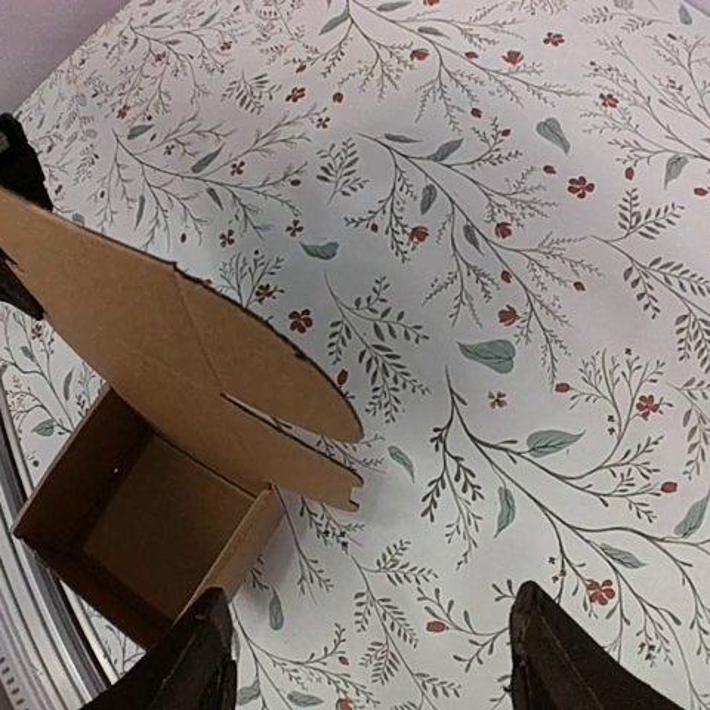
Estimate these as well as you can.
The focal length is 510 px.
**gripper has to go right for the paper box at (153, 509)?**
No.

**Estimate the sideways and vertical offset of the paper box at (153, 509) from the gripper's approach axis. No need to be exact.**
0.13 metres left / 0.12 metres down.

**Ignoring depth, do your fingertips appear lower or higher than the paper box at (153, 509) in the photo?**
Lower.

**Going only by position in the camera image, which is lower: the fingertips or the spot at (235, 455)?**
The fingertips.

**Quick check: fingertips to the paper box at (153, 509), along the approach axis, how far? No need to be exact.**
0.16 metres.

